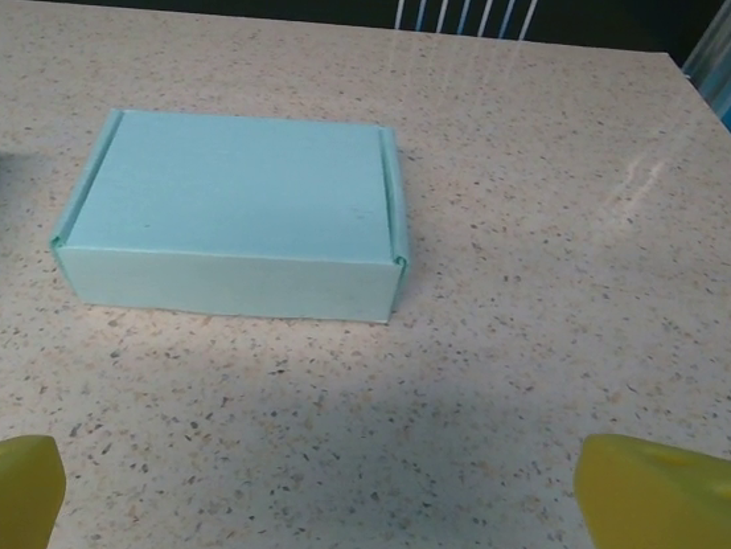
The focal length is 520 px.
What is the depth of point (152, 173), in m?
0.248
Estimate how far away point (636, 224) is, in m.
0.308
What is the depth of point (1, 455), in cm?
8.2
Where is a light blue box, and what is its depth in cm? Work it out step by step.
Position in the image: (197, 212)
Edge pixels: (67, 205), (406, 225)
Span in pixels = √((406 − 67)² + (225 − 205)²) = 340 px
Physical span ≈ 15.2 cm
Depth = focal length × physical span ÷ span in pixels = 520 × 15.2 ÷ 340 = 23.2 cm
